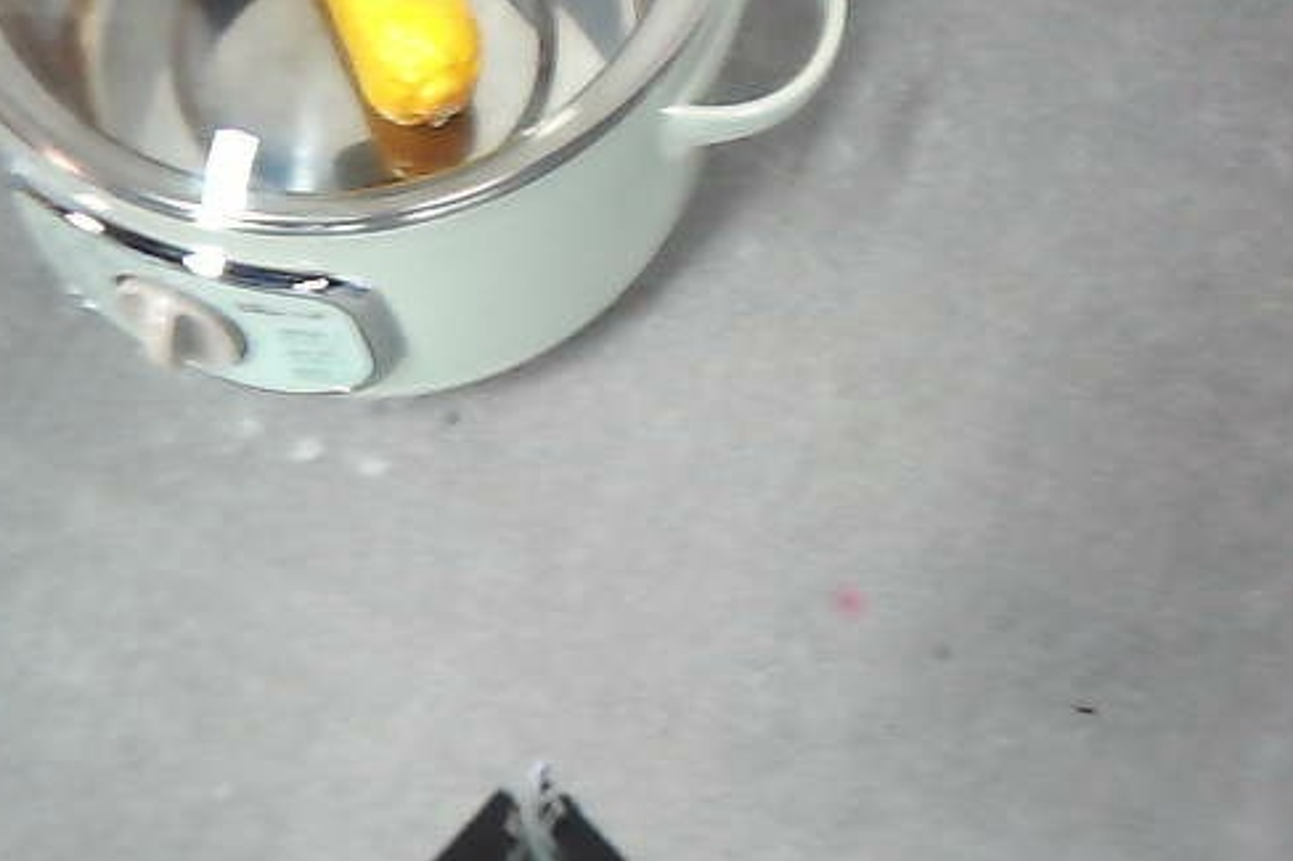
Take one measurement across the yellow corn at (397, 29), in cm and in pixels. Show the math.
Physical size ~ 4.1 cm
Edges: (341, 52), (464, 2)
Apparent size = sqrt((464 - 341)**2 + (52 - 2)**2) = 133 px
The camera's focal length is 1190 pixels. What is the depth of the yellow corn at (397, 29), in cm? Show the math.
Distance from the camera = focal length * physical size / apparent size = 1190 * 4.1 / 133 = 36.7 cm
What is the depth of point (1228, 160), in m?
0.46
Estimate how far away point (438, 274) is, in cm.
33.2
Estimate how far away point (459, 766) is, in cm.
41.2
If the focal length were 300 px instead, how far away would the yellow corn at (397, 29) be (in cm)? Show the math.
Distance from the camera = focal length * physical size / apparent size = 300 * 4.1 / 133 = 9.2 cm
